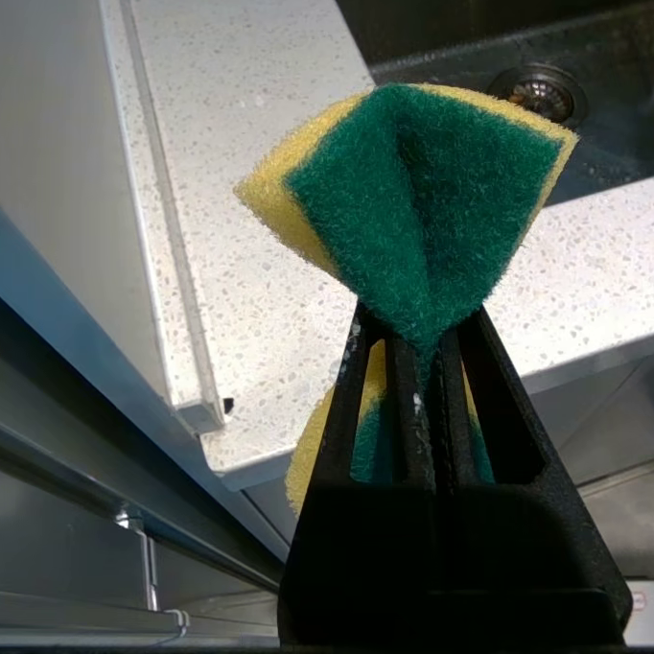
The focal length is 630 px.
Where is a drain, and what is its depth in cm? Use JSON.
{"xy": [538, 86], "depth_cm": 75.9}
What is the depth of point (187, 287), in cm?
34.4
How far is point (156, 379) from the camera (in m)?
0.271
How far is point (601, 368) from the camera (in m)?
0.372
